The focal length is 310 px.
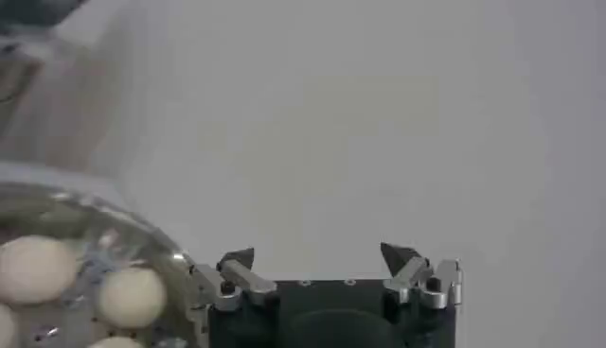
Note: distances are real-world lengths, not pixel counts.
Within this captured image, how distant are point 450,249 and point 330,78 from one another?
1.154 ft

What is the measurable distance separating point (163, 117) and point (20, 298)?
0.384m

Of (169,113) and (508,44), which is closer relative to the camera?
(508,44)

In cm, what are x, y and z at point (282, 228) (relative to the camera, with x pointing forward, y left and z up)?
(57.1, 4.2, -9.2)

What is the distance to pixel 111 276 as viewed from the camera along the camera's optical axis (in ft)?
1.248

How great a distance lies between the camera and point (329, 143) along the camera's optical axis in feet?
1.819

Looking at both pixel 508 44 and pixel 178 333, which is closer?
pixel 178 333

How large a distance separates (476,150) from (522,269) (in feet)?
0.548

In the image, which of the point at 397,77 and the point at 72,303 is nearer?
the point at 72,303

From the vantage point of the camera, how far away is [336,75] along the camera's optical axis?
22.29 inches

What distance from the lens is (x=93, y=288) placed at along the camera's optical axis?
376mm

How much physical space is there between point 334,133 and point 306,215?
0.154 meters

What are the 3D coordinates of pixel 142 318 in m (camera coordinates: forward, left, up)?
(0.362, 0.193, -0.166)

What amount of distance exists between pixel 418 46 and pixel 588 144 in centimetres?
27.8

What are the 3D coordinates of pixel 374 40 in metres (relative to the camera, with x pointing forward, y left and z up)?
(0.549, -0.124, 0.247)

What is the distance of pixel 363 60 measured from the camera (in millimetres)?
552

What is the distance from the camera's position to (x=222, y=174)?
1.963 ft

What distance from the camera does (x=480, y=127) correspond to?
44.6 centimetres

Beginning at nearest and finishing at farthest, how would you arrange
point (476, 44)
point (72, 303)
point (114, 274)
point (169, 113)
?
1. point (72, 303)
2. point (114, 274)
3. point (476, 44)
4. point (169, 113)

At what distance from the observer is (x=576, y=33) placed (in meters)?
0.439

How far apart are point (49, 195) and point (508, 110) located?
616mm

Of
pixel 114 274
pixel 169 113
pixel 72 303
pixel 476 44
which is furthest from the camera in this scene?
pixel 169 113

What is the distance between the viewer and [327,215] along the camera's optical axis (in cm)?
53.5
